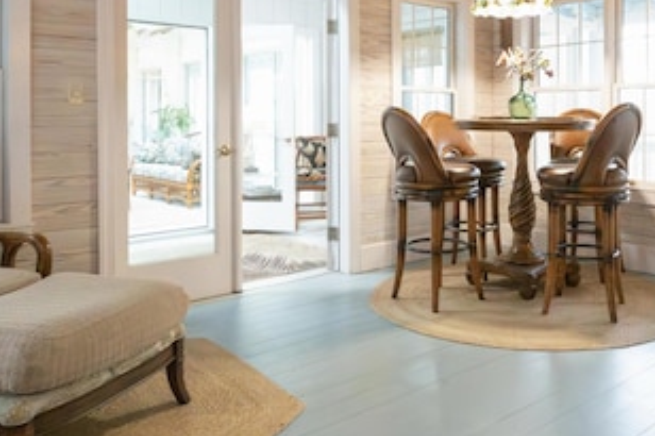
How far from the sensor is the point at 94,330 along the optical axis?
2261 mm

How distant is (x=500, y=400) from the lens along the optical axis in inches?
107

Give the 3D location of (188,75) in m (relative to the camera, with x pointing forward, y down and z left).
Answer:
(4.39, -0.89, 0.84)

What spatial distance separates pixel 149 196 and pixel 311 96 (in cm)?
367

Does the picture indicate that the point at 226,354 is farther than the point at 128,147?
No

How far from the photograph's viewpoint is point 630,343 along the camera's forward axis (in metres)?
3.29

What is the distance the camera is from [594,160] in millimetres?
3505

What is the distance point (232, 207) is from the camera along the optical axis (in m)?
4.55

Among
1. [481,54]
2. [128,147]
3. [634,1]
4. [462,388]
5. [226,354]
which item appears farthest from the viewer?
[481,54]

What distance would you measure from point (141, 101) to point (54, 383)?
2436 millimetres

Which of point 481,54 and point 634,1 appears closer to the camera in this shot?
point 634,1

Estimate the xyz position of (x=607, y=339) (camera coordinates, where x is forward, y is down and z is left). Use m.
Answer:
(3.36, 0.60, -1.39)

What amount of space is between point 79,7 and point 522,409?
9.88 ft

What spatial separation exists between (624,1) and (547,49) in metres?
0.75

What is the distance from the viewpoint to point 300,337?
145 inches

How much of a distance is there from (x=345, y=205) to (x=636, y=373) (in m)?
2.62

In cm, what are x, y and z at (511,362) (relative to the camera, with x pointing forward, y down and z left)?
(313, 66, -85)

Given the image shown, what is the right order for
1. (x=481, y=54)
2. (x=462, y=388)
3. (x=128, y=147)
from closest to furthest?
(x=462, y=388)
(x=128, y=147)
(x=481, y=54)

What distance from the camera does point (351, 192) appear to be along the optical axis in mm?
5085

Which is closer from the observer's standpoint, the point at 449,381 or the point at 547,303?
the point at 449,381

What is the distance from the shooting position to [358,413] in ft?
8.80

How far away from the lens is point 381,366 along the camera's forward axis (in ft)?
10.4

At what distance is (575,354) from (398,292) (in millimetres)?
1439
